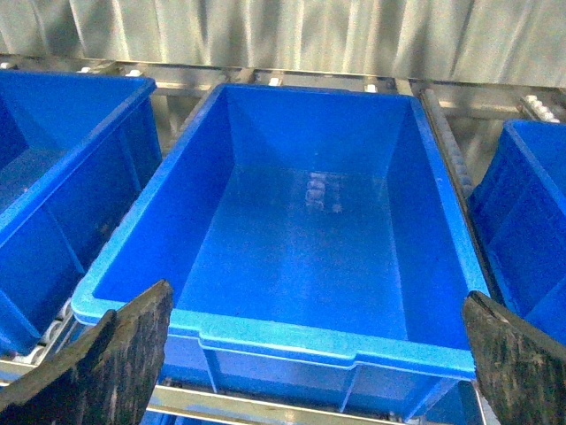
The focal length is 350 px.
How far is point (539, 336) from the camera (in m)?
0.08
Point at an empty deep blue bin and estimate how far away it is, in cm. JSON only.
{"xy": [266, 332], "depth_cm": 26.7}
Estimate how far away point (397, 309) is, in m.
0.48
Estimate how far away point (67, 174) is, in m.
0.43
